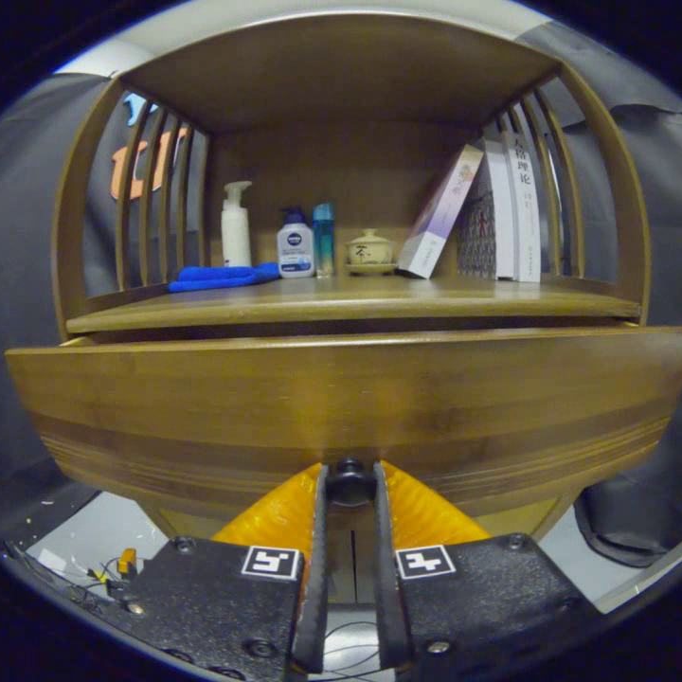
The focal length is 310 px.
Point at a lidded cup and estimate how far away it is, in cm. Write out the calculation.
Pixel: (369, 249)
Opposite edges: (346, 253), (394, 251)
Size in the image = sqrt((394 - 346)**2 + (253 - 251)**2) = 48 px
True size ~ 7.5 cm
Distance from the camera = focal length * true size / size in the image = 310 * 7.5 / 48 = 48.4 cm
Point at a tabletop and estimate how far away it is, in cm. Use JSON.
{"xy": [353, 301], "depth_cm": 19.3}
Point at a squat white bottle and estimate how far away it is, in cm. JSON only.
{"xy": [296, 244], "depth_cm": 48.4}
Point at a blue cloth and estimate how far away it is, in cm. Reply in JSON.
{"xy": [223, 278], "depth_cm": 39.7}
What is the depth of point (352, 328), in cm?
19.5
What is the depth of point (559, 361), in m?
0.142
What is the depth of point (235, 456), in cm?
15.5
